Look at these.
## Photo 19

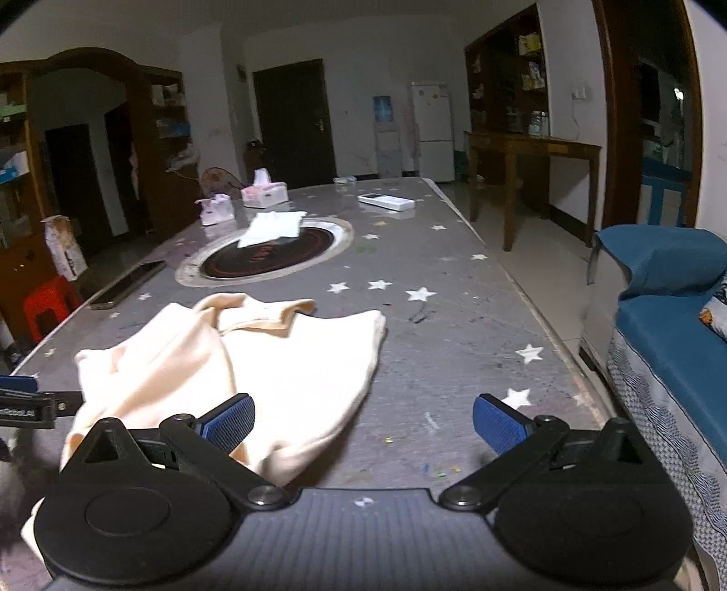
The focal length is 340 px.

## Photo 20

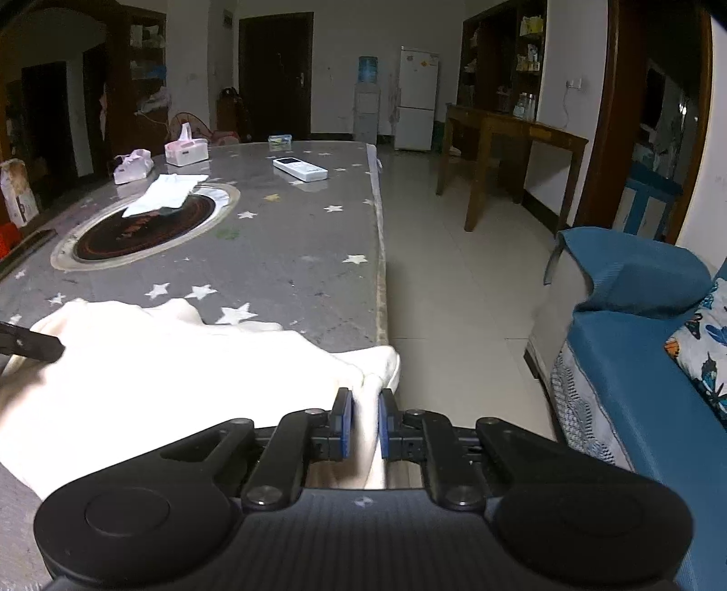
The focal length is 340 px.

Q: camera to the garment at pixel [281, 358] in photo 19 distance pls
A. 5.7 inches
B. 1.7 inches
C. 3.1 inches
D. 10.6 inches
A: D
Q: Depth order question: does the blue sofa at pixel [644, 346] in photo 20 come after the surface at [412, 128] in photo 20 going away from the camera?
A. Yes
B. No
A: B
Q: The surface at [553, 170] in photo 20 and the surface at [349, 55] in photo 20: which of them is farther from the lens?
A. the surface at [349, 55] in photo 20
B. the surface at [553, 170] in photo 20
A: A
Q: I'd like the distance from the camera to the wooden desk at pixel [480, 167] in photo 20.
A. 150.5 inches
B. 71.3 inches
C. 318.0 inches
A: B
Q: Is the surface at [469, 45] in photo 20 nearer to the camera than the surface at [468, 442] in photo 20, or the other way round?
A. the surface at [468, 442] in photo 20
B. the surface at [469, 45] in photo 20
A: A
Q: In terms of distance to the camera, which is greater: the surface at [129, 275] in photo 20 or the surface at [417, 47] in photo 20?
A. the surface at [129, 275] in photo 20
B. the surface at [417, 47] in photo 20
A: B
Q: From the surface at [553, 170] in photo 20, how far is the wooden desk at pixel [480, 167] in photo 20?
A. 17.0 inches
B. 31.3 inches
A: B
